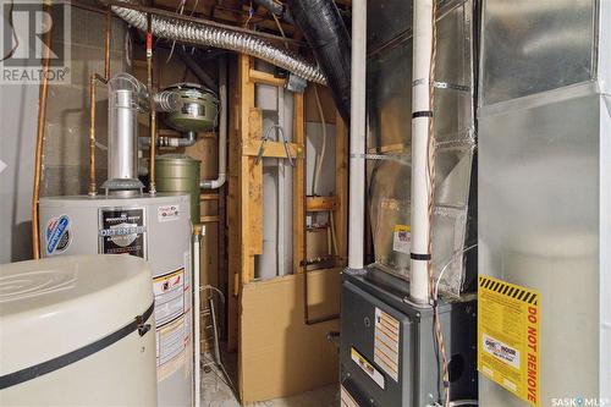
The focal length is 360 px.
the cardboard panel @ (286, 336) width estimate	63cm
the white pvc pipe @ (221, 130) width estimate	4cm
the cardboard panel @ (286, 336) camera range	172cm
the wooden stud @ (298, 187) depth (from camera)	176cm
